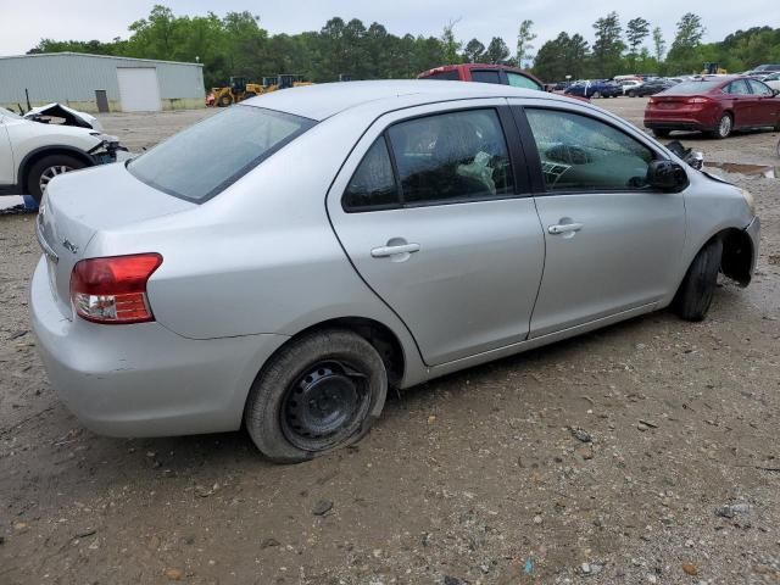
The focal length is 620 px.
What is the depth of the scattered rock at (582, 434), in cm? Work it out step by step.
Opposite edges: (569, 426), (590, 442)
Real span ≈ 13.3 cm
Span in the image = √((590 - 569)² + (442 - 426)²) = 26 px
Depth = focal length × real span / span in the image = 620 × 13.3 / 26 = 317.2 cm
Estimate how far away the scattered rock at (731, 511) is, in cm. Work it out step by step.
Opposite edges: (716, 512), (750, 508)
Real span ≈ 14.1 cm
Span in the image = √((750 - 716)² + (512 - 508)²) = 34 px
Depth = focal length × real span / span in the image = 620 × 14.1 / 34 = 257.1 cm
